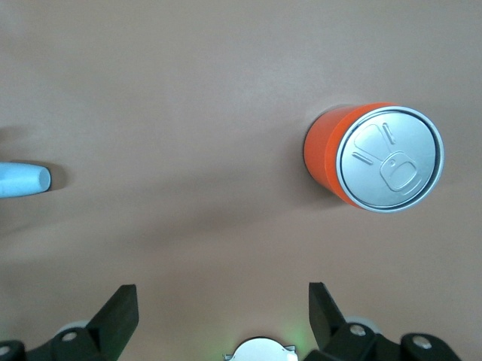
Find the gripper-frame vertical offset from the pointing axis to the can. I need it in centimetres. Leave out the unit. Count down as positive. -6.9
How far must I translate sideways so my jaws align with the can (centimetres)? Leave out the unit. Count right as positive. 21.5
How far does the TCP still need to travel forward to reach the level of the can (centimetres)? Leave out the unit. 28.5
